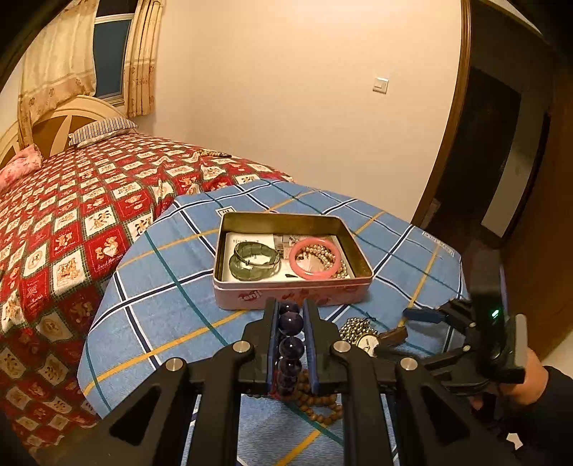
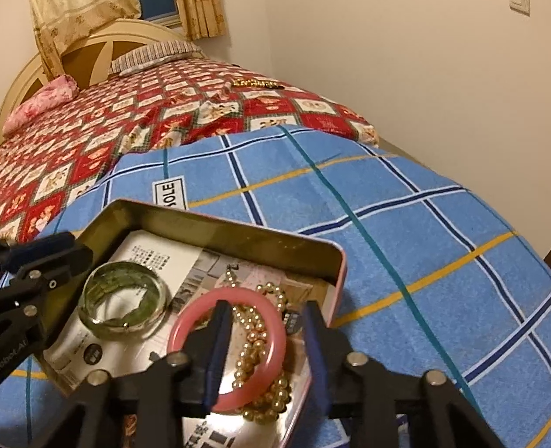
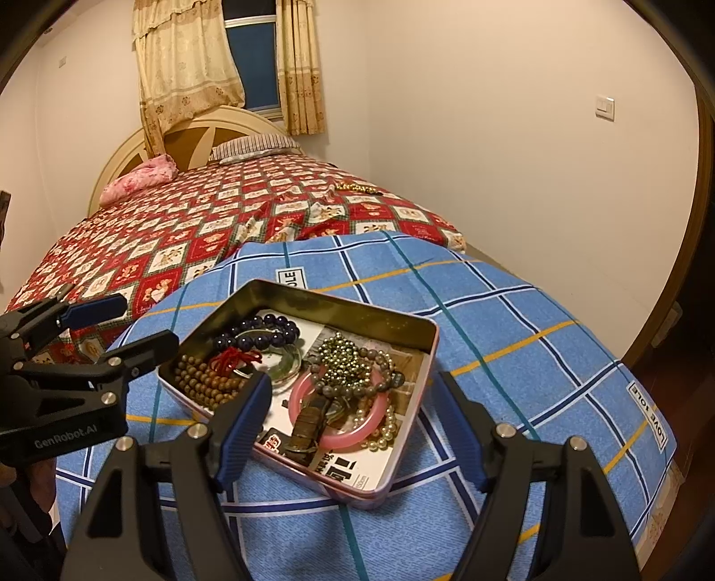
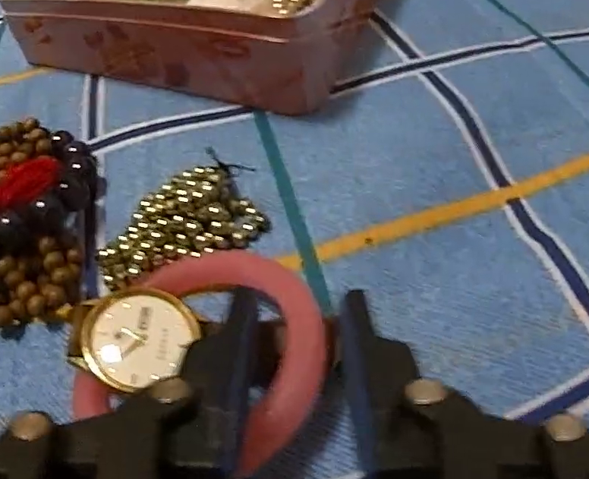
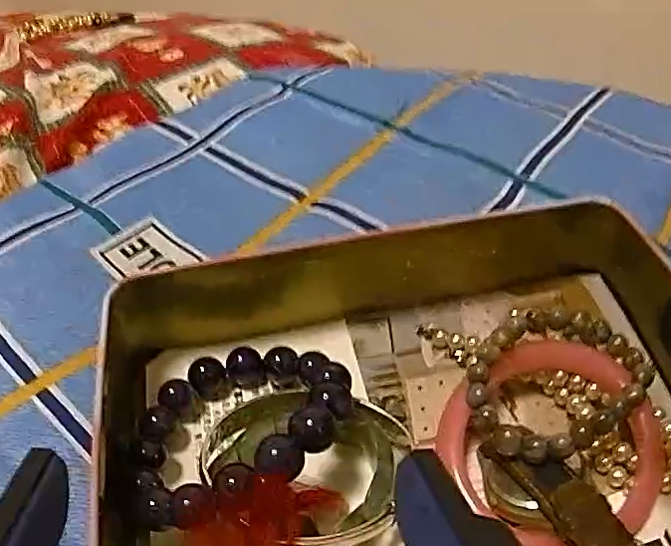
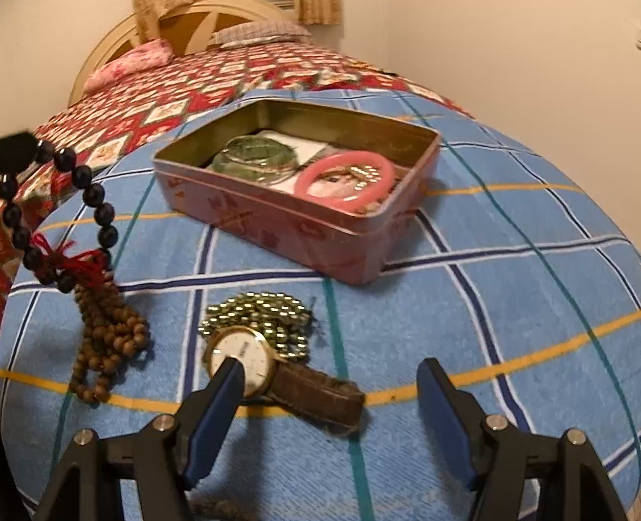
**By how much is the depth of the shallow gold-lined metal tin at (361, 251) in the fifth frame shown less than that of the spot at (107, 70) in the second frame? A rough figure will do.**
1284 mm

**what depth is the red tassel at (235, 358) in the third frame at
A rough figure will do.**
approx. 213 mm

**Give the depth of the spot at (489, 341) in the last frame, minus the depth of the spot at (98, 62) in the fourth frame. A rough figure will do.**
-75 mm

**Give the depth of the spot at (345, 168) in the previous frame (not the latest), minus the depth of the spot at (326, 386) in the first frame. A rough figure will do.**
253 mm

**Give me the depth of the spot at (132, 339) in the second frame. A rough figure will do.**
approx. 157 mm

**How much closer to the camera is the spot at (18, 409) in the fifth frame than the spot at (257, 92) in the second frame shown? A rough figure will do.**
348 mm

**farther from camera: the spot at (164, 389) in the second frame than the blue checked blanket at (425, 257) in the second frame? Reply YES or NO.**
NO

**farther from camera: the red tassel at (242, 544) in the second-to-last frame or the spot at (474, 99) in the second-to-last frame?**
the spot at (474, 99) in the second-to-last frame

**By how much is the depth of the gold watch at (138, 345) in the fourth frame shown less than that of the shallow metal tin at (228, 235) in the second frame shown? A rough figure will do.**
61 mm

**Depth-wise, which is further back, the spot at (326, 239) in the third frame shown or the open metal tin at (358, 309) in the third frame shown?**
the spot at (326, 239) in the third frame shown

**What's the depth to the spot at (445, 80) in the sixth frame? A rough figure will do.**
approx. 1458 mm

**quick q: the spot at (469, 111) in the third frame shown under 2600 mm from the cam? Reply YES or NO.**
YES

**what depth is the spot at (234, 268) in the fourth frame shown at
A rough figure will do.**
approx. 142 mm

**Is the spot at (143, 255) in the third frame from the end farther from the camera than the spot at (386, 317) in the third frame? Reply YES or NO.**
NO

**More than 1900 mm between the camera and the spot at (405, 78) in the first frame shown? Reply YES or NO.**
NO

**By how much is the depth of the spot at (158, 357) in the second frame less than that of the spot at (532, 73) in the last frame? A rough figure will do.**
714 mm

